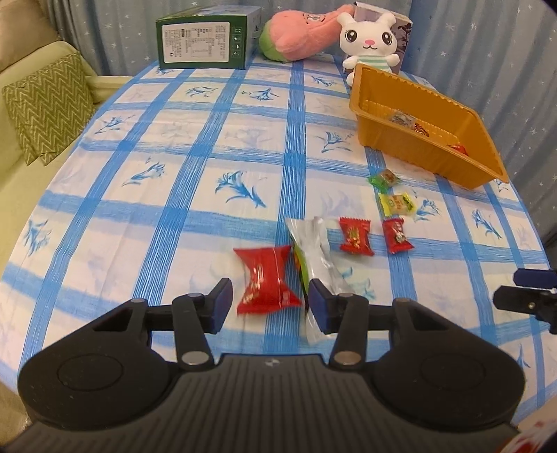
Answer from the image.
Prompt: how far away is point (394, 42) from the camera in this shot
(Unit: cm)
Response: Its depth is about 40.2 centimetres.

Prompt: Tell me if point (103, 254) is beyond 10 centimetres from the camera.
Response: yep

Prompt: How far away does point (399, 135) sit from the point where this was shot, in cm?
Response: I'd estimate 30.0 centimetres.

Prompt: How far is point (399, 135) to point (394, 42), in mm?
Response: About 289 millimetres, straight-line.

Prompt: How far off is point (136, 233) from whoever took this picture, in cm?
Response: 24.0 centimetres from the camera.

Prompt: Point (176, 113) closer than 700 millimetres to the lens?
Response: yep

